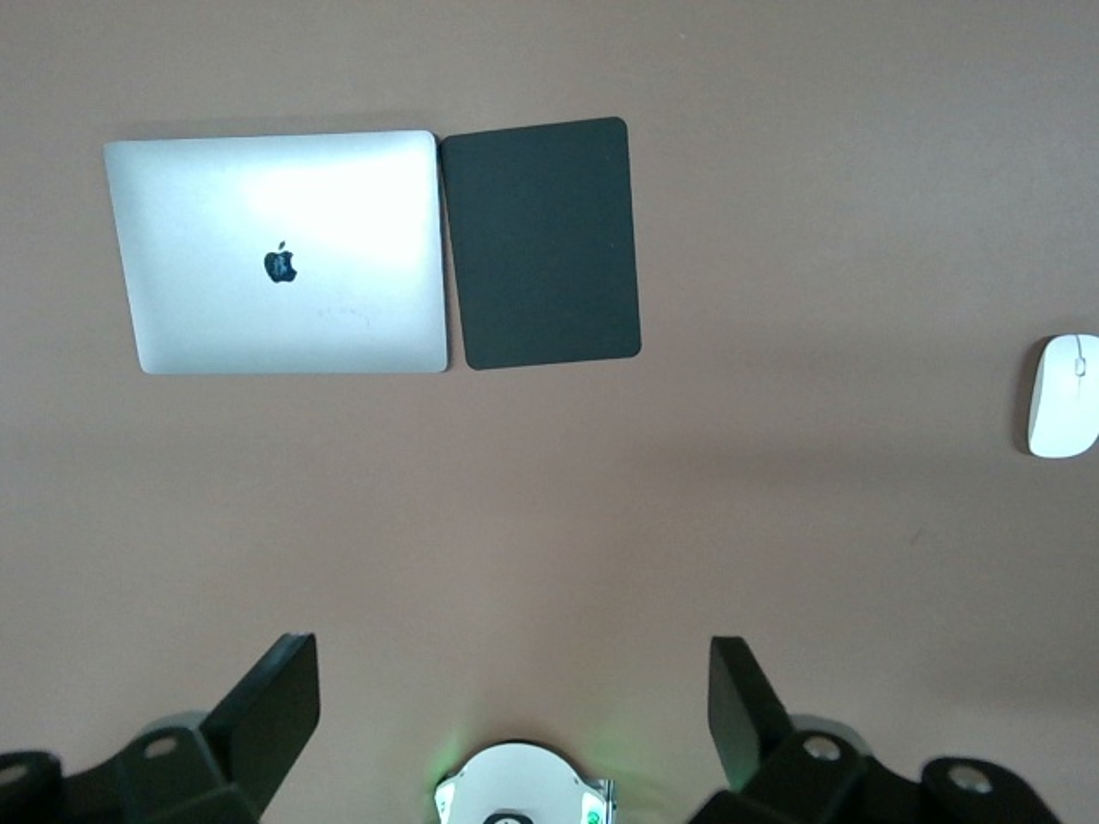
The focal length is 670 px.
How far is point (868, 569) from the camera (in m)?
0.654
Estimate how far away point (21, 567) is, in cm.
70.9
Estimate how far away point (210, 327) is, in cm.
62.9
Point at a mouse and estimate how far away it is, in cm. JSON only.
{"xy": [1063, 395], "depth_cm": 57.9}
